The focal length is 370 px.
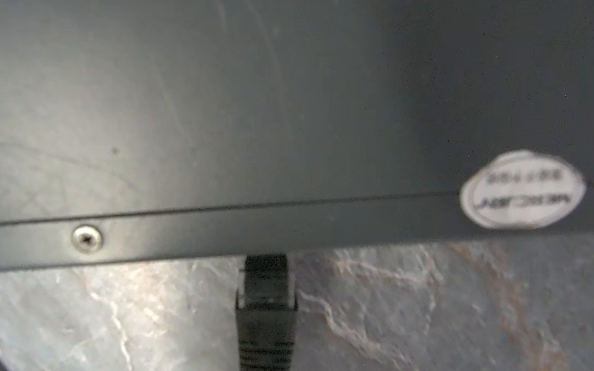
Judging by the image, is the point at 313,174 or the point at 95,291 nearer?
the point at 313,174

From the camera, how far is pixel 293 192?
0.208 ft

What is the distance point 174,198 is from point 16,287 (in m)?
0.062

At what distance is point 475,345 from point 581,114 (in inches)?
2.43

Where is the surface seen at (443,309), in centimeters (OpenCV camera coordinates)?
(3.7, 3.0, 9.9)

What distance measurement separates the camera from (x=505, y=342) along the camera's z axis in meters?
0.103

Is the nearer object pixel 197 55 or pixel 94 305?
pixel 197 55

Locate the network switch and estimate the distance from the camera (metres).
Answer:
(125, 72), 0.056 metres

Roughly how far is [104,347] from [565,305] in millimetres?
119

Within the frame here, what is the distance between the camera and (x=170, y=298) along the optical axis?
92mm

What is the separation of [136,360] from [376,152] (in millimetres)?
81

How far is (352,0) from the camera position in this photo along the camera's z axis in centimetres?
5.7

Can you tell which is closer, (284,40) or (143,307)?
(284,40)

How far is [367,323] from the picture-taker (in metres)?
0.098

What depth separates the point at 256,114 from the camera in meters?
0.060

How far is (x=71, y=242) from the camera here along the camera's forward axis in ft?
0.194

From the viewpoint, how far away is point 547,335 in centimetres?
10.3

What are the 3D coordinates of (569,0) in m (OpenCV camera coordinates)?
(0.040, -0.026, 0.061)
